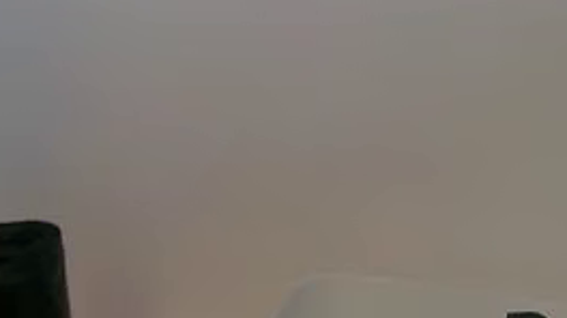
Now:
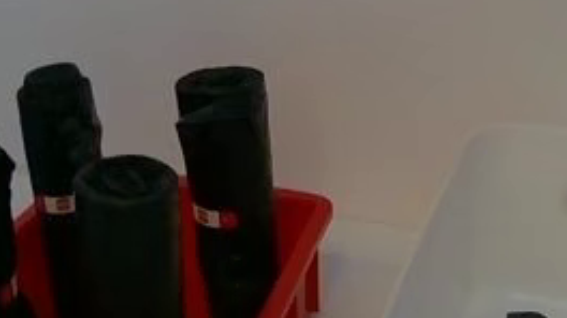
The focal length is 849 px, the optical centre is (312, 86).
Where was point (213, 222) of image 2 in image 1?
out of view
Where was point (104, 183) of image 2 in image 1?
out of view
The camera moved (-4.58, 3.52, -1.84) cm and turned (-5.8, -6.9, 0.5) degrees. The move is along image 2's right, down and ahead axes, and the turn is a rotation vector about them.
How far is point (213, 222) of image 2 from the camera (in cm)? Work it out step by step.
Match in image 1: out of view, so can't triangulate
Estimated depth ≈ 45.5 cm
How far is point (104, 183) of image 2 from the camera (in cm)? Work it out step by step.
Match in image 1: out of view, so can't triangulate
Estimated depth ≈ 34.7 cm
